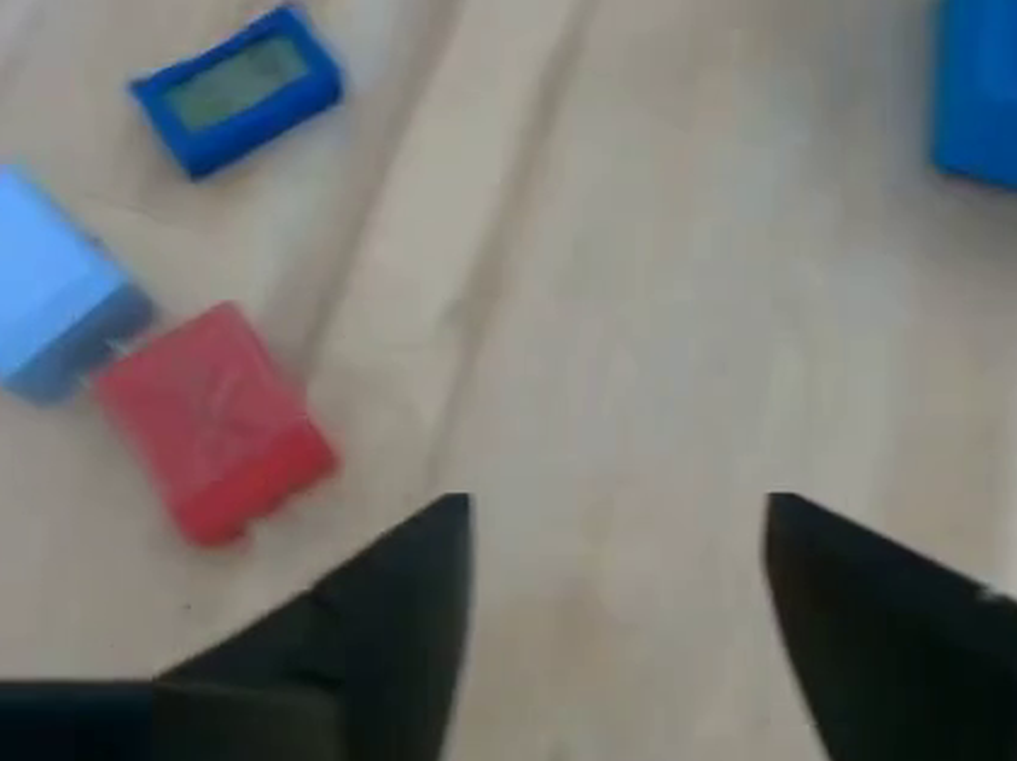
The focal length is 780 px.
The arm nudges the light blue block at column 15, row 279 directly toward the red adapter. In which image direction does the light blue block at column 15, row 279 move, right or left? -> right
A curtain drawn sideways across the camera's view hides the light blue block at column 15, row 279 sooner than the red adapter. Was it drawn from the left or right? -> left
